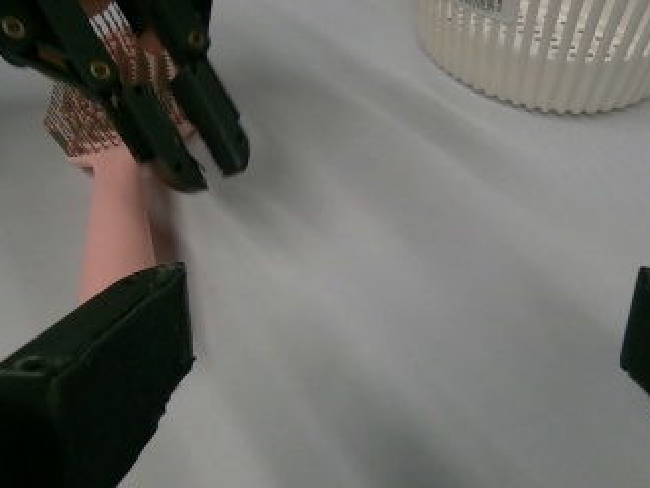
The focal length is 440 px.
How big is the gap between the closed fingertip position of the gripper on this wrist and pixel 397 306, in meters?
0.06

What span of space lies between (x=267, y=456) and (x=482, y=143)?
16.3 cm

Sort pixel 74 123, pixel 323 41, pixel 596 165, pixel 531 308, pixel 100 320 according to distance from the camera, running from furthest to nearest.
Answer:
pixel 323 41
pixel 74 123
pixel 596 165
pixel 531 308
pixel 100 320

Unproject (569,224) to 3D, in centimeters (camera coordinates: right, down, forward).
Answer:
(10.0, -0.8, 17.3)

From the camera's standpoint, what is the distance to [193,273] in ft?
0.63

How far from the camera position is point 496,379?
5.66 inches

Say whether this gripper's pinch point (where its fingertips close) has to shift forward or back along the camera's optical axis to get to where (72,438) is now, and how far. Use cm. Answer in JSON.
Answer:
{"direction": "back", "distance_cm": 5.7}

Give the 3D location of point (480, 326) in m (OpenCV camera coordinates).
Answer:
(0.056, 0.030, 0.155)

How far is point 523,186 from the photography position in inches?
7.42

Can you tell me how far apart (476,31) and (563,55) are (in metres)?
0.04

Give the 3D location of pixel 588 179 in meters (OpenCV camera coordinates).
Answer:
(0.115, -0.028, 0.184)

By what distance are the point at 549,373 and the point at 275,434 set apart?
9.3 cm

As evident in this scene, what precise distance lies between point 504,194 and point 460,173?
0.02 m

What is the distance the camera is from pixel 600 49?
0.576 ft

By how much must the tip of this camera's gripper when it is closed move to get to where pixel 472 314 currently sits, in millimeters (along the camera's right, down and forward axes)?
(36, 19, 47)

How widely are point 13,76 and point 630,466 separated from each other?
401mm

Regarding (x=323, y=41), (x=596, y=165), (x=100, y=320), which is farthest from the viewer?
(x=323, y=41)

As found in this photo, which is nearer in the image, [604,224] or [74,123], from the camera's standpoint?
[604,224]

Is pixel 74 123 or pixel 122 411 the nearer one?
pixel 122 411

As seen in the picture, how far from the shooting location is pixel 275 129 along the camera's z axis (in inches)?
9.40

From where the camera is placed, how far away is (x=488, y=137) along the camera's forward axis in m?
0.21

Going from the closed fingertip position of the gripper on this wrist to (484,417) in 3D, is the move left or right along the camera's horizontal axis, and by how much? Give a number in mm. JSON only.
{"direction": "right", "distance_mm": 33}

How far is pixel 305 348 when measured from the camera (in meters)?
0.16

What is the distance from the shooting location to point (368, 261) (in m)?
0.18

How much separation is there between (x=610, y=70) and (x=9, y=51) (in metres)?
0.23

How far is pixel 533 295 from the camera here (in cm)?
15.8
